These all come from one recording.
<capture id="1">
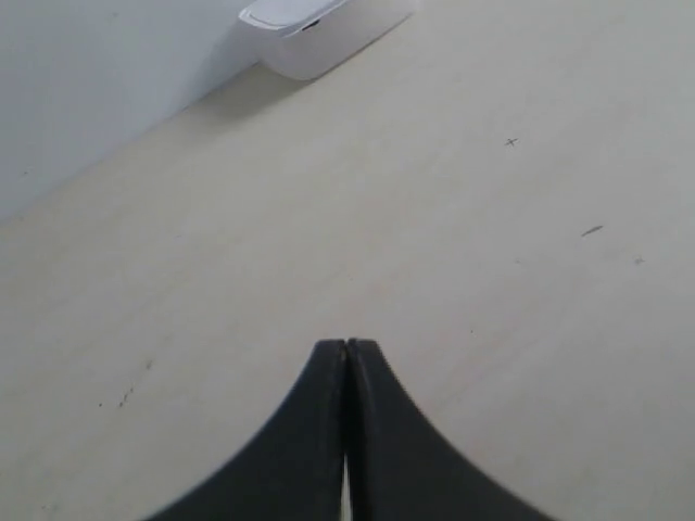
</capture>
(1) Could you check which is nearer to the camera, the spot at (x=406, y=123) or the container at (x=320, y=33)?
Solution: spot at (x=406, y=123)
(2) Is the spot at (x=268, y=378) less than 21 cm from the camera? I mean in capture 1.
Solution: no
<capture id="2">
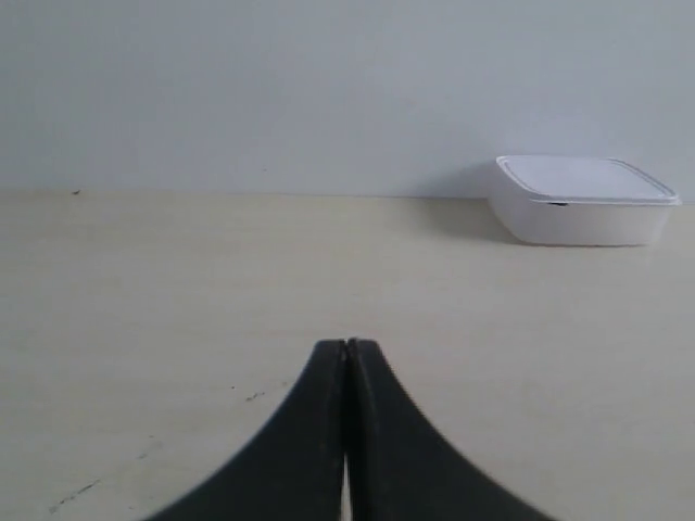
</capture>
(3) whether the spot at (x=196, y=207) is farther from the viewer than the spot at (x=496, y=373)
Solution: yes
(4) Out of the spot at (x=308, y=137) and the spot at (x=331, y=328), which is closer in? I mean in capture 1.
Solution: spot at (x=331, y=328)
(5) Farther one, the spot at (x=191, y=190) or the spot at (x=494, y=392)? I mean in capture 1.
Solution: spot at (x=191, y=190)
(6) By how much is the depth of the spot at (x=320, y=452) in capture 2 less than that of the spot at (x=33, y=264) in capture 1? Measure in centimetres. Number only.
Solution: 43.1
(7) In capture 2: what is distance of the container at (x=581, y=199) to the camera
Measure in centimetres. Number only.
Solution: 57.2
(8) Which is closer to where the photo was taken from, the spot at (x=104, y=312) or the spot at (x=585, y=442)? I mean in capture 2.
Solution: spot at (x=585, y=442)
